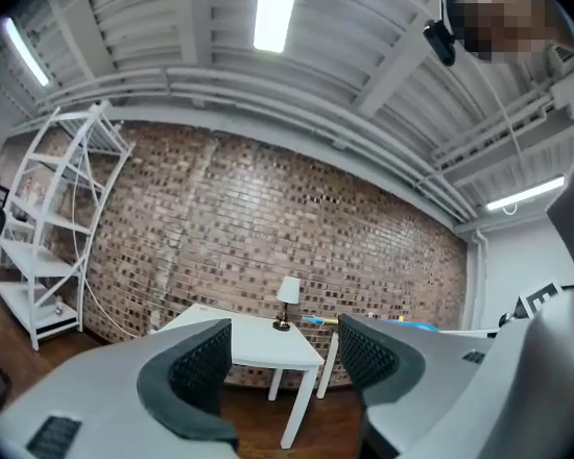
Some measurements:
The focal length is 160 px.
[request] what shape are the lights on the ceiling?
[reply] they're long, straight rectangular strips.
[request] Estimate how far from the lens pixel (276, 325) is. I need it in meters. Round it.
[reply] 1.0 m
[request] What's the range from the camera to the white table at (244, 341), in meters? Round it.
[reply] 0.7 m
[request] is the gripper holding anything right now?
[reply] no, the gripper is open with nothing between its fingers.
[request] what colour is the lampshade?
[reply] white
